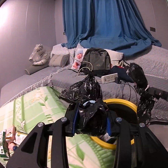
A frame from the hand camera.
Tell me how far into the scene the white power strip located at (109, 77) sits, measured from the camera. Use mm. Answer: 764 mm
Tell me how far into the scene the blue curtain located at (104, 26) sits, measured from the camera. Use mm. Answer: 1175 mm
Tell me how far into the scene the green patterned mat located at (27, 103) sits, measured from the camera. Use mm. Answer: 395 mm
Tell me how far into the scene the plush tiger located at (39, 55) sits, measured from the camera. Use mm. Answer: 1583 mm
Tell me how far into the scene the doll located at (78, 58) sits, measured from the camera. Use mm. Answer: 1246 mm
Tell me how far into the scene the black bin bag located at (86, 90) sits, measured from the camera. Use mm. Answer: 125 mm
